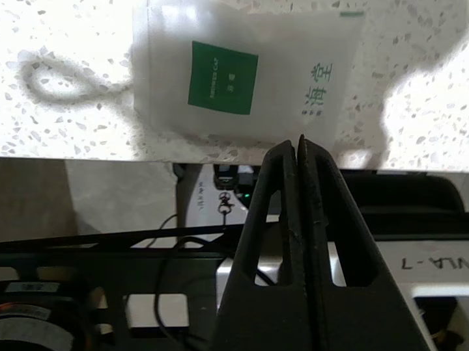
Edge to edge, how wide is the sachet in centimeters? Round it. Say it as you would aloud.
Six centimetres
What length does the sachet have in centimeters? Round it. Say it as you would aloud.
Ten centimetres
camera to the sachet distance pls
Report lengths in centimeters. Round it. Say it as you would aloud.
Eighteen centimetres
